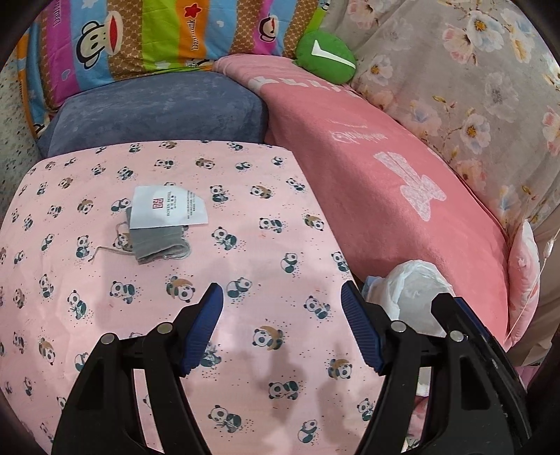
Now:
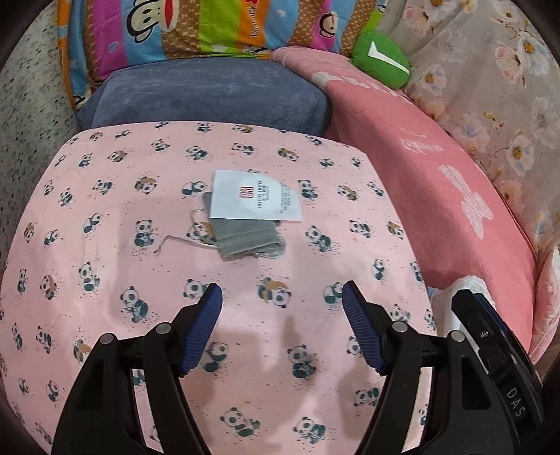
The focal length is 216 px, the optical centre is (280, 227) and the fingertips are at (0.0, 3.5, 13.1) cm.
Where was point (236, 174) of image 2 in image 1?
[151, 189]
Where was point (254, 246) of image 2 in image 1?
[159, 250]
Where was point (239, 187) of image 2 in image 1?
[152, 199]
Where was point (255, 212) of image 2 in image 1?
[164, 220]
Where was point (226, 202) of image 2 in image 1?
[141, 213]
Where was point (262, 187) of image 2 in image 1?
[171, 197]
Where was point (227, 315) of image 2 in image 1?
[140, 309]
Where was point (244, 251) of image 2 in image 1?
[151, 254]
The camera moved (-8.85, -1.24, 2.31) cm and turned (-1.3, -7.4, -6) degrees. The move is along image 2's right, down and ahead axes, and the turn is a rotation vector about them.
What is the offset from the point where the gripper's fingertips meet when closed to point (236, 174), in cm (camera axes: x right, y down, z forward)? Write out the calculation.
In image 1: (151, 189)
Lens distortion: too large to triangulate
Depth: about 26.7 cm
Right of the camera: about -5.7 cm
Down from the camera: about -6.7 cm
Offset = (right, down, depth) - fingertips = (-5.7, -6.7, 26.7) - (0.0, 3.5, 13.1) = (-5.7, -10.2, 13.6) cm
Is that point where the fingertips would close? no
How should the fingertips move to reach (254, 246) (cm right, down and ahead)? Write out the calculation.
In image 1: (159, 250)
Lens distortion: too large to triangulate
Depth: about 22.3 cm
Right of the camera = (x - centre x) * depth / focal length = (254 - 280) * 22.3 / 216 = -2.7 cm
Down from the camera = (y - centre y) * depth / focal length = (246 - 227) * 22.3 / 216 = 2.0 cm
Offset = (right, down, depth) - fingertips = (-2.7, 2.0, 22.3) - (0.0, 3.5, 13.1) = (-2.7, -1.5, 9.2) cm
Is that point where the fingertips would close? no
